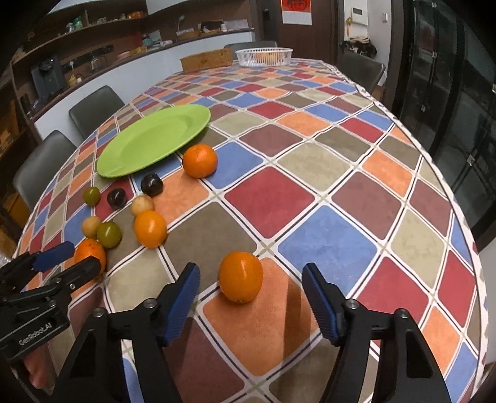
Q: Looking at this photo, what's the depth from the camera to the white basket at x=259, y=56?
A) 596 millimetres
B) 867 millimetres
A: A) 596 millimetres
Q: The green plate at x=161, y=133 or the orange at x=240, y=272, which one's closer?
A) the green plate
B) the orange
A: B) the orange
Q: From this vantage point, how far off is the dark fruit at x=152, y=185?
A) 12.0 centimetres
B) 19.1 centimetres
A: B) 19.1 centimetres
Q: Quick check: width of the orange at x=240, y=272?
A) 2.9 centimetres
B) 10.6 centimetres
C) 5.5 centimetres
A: A) 2.9 centimetres
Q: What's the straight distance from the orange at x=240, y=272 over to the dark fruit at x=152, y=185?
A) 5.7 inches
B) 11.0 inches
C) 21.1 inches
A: A) 5.7 inches
